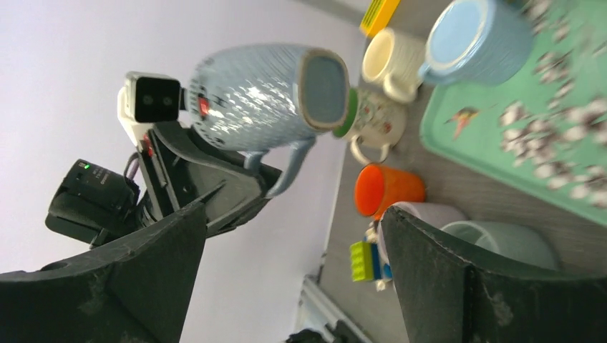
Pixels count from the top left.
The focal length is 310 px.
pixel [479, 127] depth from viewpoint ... 42.6 cm
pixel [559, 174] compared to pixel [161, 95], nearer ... Pixel [161, 95]
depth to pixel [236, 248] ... 78.3 cm
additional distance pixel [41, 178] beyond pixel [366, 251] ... 9.7 cm
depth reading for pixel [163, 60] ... 68.7 cm
